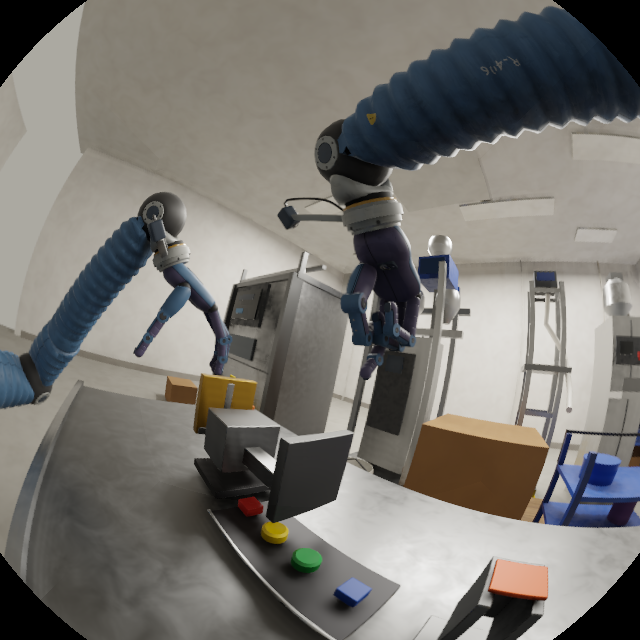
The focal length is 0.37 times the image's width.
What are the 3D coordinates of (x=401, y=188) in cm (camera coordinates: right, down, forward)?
(137.7, -222.2, 344.8)

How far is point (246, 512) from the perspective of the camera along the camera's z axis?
0.280 meters

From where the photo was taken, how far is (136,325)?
3.858 metres

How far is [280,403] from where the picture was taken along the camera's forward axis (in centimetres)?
205.0

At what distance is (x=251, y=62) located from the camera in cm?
151.9

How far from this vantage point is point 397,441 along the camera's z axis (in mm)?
1960

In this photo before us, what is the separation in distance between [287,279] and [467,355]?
4.728 meters

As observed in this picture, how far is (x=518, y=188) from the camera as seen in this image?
2.403 metres

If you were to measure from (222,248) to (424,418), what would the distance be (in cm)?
530.6

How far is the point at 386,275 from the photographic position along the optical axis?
0.842 ft

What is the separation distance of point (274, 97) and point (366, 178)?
3.393 meters

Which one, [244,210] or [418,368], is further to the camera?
[244,210]

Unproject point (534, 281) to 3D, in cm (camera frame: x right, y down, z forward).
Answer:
(250.5, -45.0, 196.3)

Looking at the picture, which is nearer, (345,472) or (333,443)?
(333,443)

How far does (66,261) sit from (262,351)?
460.9 centimetres

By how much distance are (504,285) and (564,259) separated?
180.2 centimetres

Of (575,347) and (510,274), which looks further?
(510,274)

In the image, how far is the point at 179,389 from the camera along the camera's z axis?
2.849m

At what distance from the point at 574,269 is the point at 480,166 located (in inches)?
148.35

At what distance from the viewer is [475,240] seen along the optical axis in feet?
13.843

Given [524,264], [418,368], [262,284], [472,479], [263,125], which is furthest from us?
[524,264]

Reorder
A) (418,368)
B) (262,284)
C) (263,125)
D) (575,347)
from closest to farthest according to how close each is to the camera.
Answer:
(418,368) < (262,284) < (263,125) < (575,347)

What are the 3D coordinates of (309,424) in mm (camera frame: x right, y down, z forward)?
(-109, 1084, 2312)
